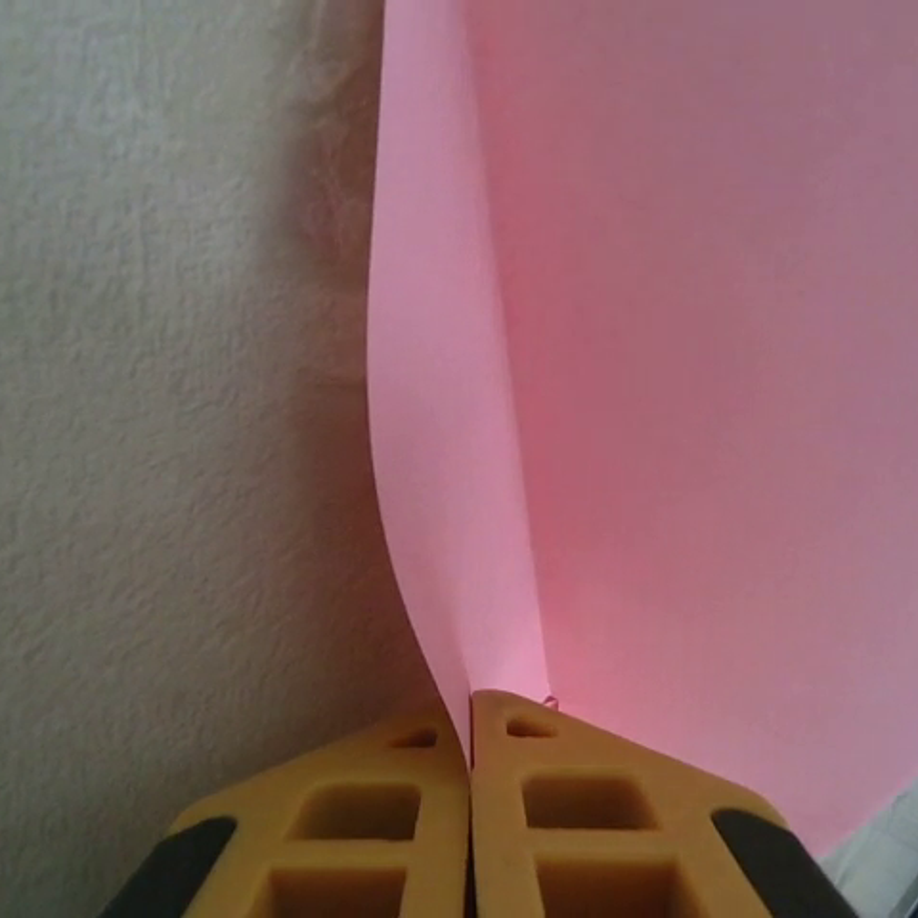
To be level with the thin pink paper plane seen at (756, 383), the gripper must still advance 2.6 cm.
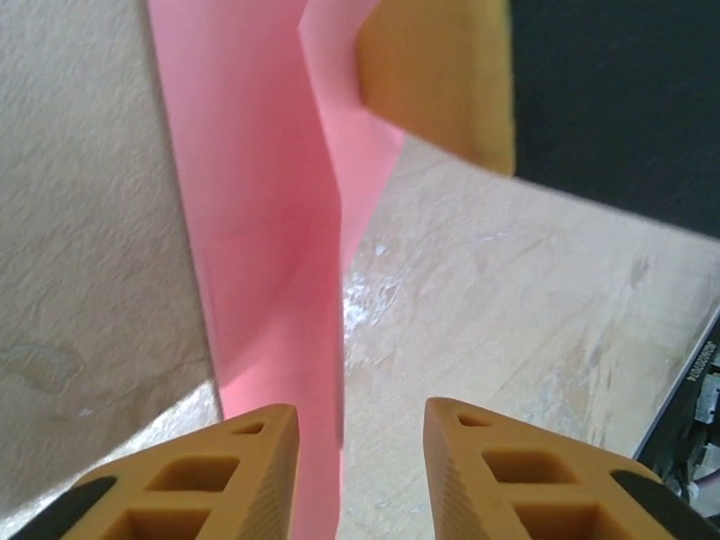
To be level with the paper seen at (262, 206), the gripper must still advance 3.2 cm.
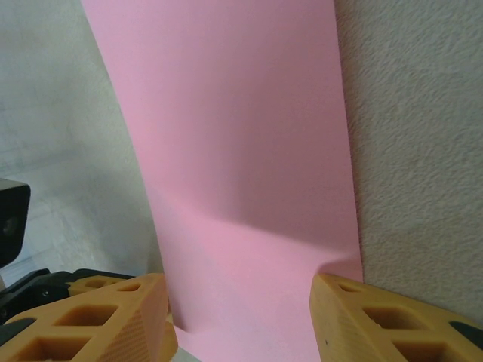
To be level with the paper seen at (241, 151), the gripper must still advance 2.1 cm.
